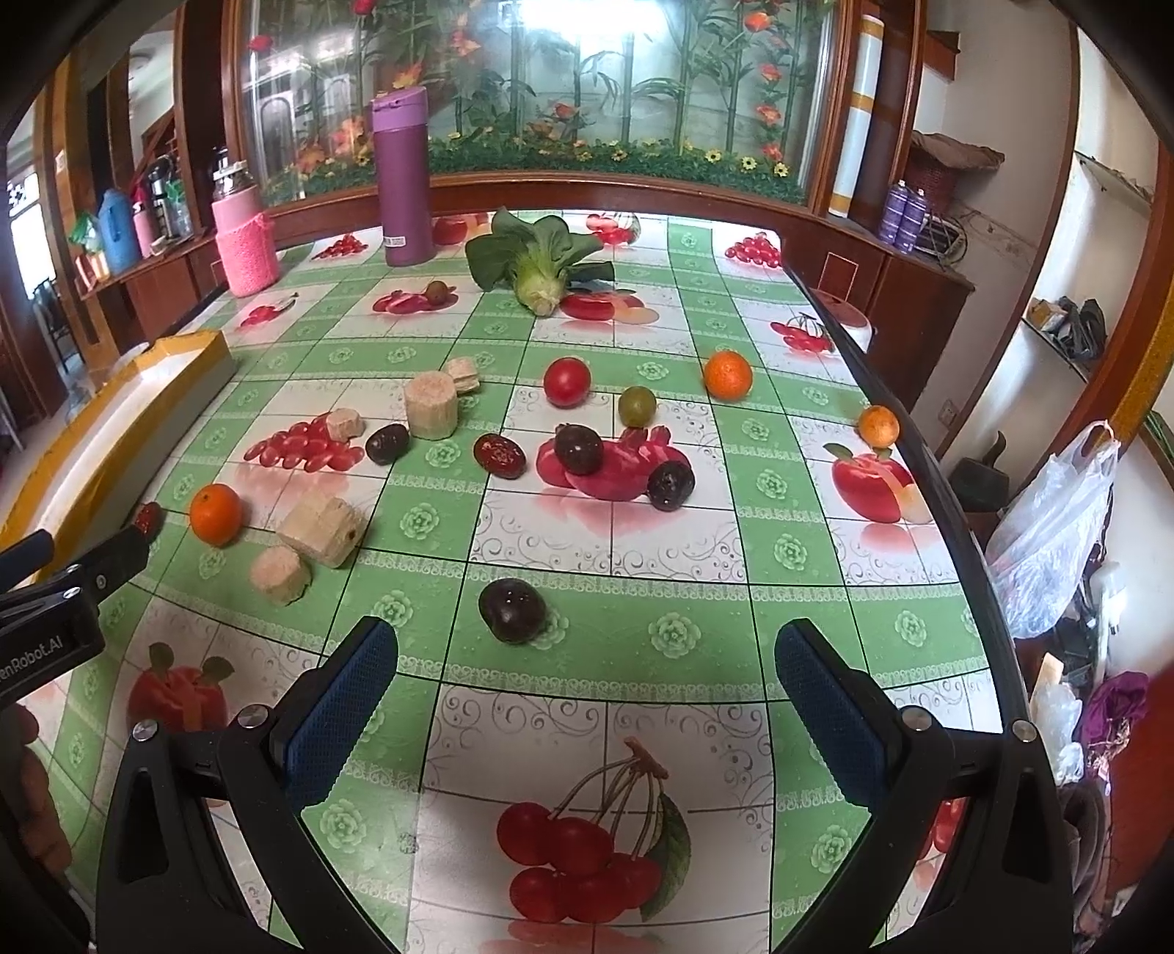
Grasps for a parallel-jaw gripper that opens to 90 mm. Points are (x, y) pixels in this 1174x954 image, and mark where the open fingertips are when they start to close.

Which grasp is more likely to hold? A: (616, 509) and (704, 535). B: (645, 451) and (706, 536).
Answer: B

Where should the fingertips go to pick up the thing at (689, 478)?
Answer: [[628, 480], [710, 504]]

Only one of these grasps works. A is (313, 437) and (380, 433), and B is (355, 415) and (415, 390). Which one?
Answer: A

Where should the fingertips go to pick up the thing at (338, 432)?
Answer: [[316, 445], [377, 418]]

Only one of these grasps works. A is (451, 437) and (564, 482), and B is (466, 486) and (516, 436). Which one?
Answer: B

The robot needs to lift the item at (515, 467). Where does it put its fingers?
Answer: [[467, 445], [533, 485]]

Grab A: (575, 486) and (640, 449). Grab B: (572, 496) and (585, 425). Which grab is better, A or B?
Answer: B

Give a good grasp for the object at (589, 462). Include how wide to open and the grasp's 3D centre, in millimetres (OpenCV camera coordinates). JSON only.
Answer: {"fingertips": [[575, 419], [586, 502]], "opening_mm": 65, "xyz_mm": [-2, -18, 248]}

